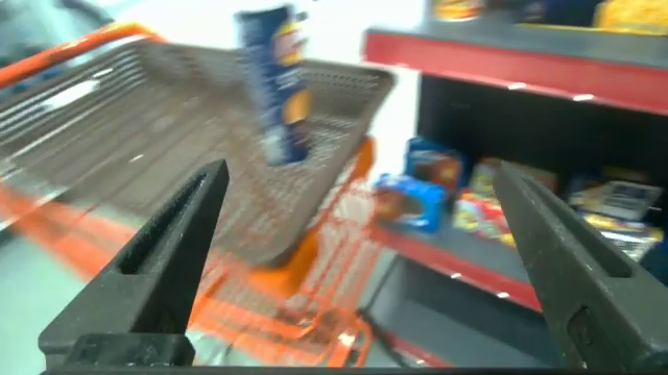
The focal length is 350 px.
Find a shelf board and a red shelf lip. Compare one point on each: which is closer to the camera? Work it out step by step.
Shelf board: pixel (462, 255), depth: about 69.7 cm
Red shelf lip: pixel (618, 84), depth: about 37.4 cm
Depths: 37.4 < 69.7
Answer: red shelf lip
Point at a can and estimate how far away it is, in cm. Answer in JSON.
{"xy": [267, 25], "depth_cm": 34.4}
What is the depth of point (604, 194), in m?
0.57
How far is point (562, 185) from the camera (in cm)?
68.1
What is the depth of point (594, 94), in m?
0.39
